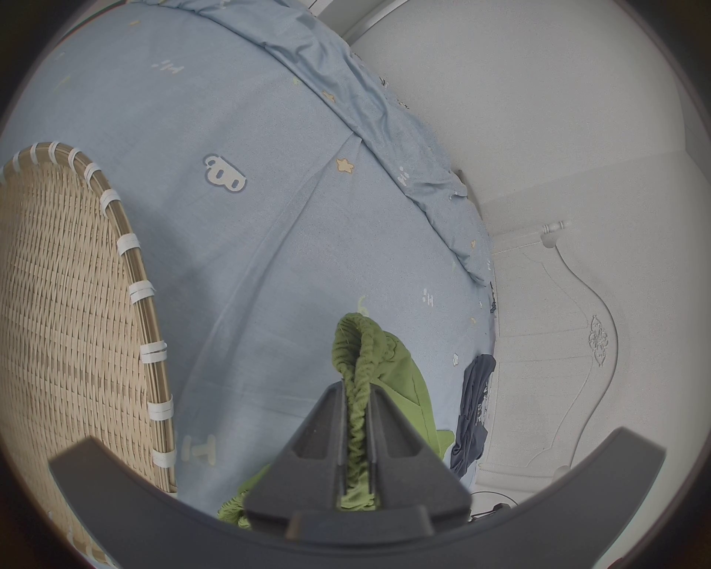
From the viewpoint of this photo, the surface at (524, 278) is 867 mm away.
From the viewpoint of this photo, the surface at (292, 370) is 174 mm away.
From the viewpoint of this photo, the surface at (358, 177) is 303 mm away.
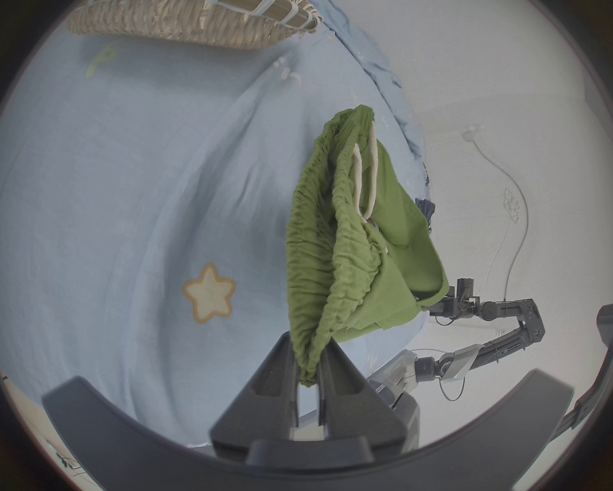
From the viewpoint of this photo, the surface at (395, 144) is 459 mm away.
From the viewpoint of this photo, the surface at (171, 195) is 79 mm away.
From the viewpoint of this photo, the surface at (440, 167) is 923 mm away.
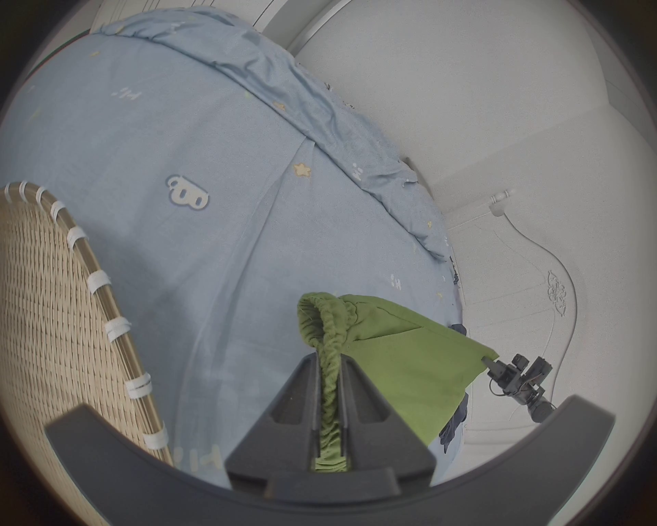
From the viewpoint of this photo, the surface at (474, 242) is 916 mm away.
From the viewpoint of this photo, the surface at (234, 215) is 179 mm away.
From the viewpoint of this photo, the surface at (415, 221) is 554 mm away.
